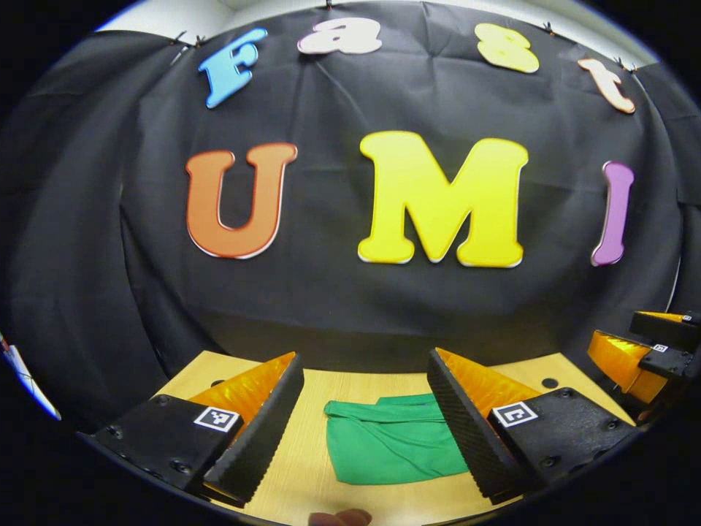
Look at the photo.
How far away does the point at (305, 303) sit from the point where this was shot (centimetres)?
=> 39.8 cm.
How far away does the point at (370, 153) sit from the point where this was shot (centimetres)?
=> 32.4 cm.
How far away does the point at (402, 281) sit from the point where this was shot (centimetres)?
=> 38.0 cm.
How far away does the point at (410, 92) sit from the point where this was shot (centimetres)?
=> 28.2 cm.
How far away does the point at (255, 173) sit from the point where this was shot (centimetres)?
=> 34.8 cm.
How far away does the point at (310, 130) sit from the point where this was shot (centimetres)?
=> 31.8 cm.
